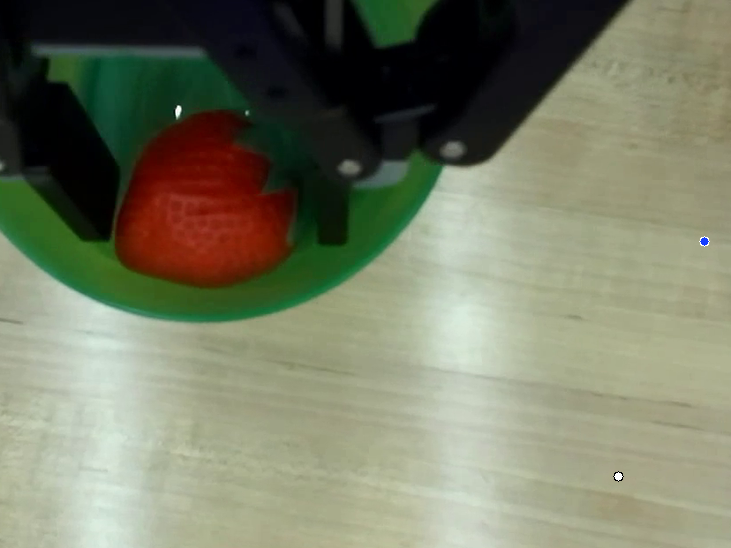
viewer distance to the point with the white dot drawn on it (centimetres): 19.9
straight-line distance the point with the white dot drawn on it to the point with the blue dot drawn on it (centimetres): 7.5
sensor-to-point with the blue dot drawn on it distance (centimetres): 20.1
